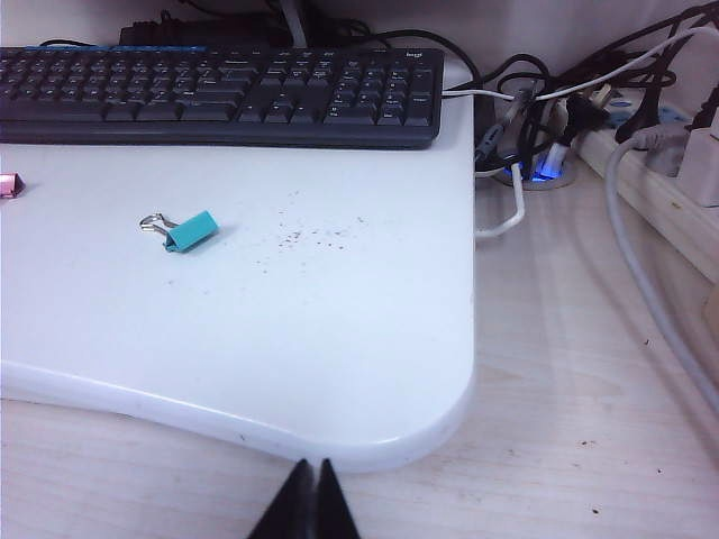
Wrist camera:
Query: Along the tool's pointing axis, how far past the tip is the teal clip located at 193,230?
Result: 18.0 cm
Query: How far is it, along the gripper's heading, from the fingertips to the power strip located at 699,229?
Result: 24.2 cm
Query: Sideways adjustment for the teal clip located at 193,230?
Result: 8.7 cm left
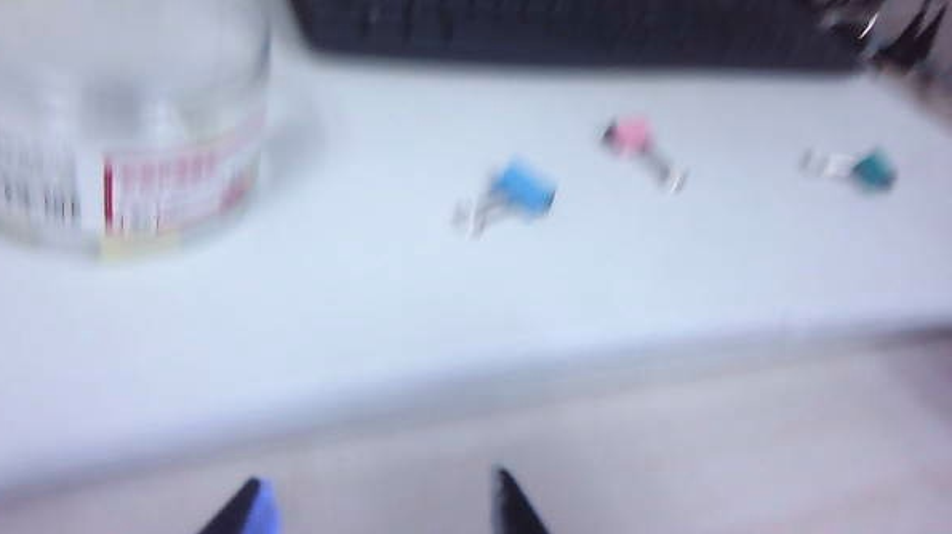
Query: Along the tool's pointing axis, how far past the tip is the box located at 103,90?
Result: 12.6 cm
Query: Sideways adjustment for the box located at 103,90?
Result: 8.9 cm left
